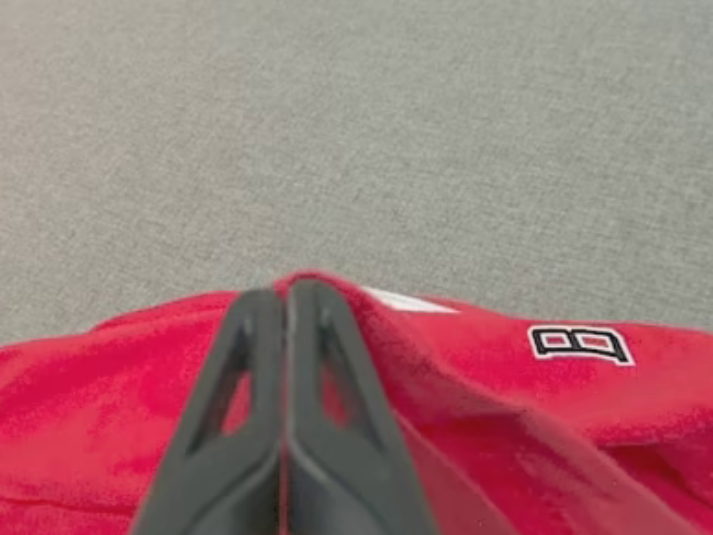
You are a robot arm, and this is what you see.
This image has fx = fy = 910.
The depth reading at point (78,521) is 26 cm.
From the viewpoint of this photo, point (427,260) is 33 cm away.
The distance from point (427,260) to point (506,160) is 6 cm.
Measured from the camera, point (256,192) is 37 cm away.
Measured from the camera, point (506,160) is 35 cm away.
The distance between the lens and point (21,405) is 28 cm.
